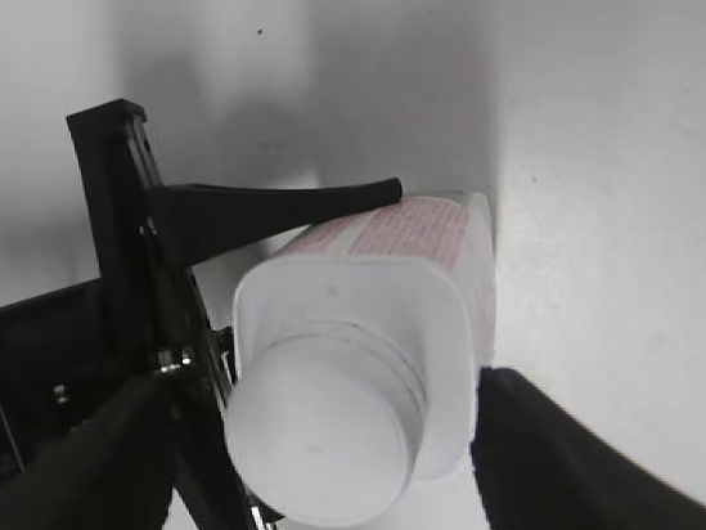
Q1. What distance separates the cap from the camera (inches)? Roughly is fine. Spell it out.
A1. four inches

